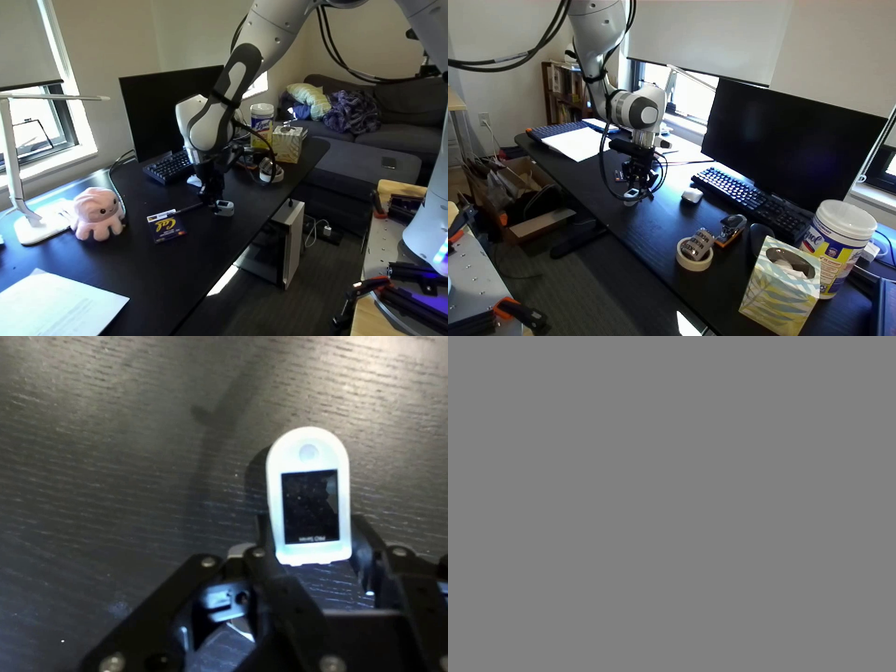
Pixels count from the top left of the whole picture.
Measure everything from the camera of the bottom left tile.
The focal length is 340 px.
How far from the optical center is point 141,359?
0.172m

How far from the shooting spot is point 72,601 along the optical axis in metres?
0.198

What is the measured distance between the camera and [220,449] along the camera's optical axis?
0.576 feet

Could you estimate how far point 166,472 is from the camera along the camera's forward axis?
18.0 centimetres

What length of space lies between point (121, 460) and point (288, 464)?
90mm

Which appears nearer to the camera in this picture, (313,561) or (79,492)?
(313,561)

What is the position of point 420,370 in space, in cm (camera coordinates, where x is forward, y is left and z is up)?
(16.0, -9.5, 6.5)

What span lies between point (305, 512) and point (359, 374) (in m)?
0.077

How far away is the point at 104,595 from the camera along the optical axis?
196 mm

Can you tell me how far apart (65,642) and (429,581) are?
0.193m

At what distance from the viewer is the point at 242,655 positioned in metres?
0.192

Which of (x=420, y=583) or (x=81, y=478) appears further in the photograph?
(x=81, y=478)

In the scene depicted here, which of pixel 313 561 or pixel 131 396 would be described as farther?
pixel 131 396

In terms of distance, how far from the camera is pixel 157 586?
19.2 cm

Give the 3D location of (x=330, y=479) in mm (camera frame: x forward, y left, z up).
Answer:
(140, -45, 10)

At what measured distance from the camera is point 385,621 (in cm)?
9.1

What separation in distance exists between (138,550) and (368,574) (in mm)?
118
